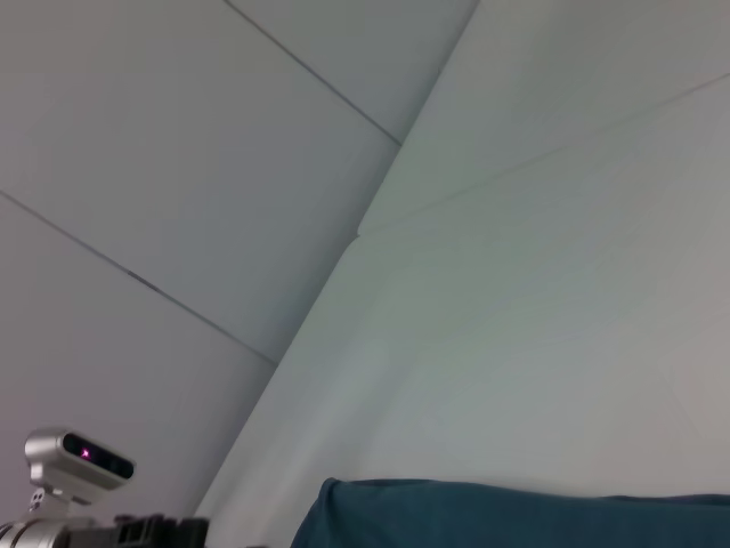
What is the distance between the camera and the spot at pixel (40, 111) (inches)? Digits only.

36.1

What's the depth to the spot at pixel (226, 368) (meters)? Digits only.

1.002

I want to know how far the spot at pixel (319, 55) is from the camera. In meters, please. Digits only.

1.129

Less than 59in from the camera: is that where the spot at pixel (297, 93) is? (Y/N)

Y

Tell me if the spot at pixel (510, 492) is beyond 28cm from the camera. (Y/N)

Y

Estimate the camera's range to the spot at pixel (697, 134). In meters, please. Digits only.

0.494

